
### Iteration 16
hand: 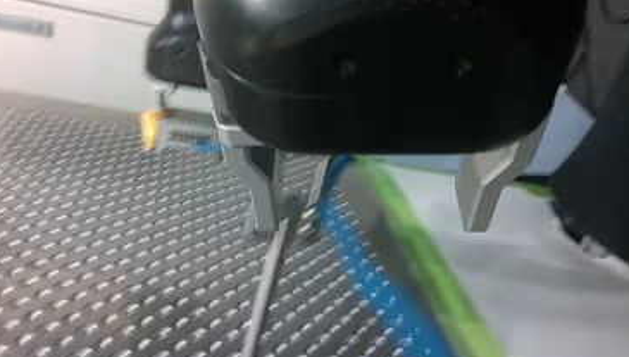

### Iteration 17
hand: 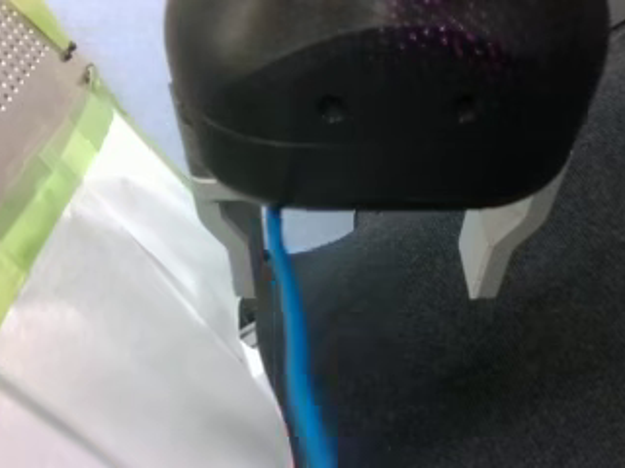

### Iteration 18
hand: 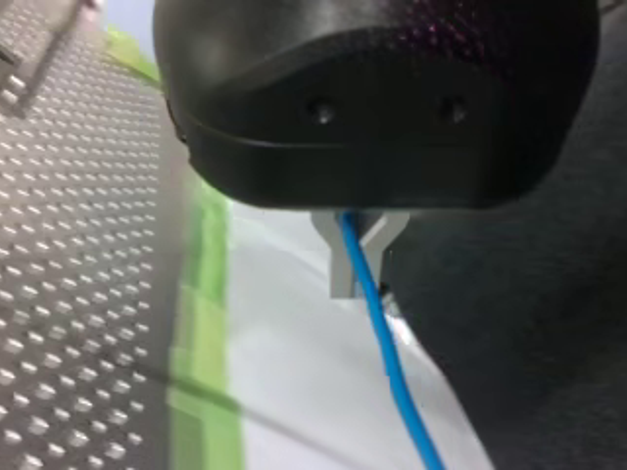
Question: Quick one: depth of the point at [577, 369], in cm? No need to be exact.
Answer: 63 centimeters

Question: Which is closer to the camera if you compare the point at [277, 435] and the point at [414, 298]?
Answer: The point at [277, 435]

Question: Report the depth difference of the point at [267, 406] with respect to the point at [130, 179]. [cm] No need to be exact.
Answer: -8 centimeters

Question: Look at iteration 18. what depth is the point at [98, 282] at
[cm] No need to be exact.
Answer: 37 centimeters

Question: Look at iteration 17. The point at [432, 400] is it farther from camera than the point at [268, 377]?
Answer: No

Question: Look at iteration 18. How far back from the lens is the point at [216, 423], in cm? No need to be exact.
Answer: 36 centimeters

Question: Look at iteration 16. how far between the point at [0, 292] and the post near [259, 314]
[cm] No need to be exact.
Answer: 17 centimeters

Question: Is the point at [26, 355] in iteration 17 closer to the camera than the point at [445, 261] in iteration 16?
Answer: Yes

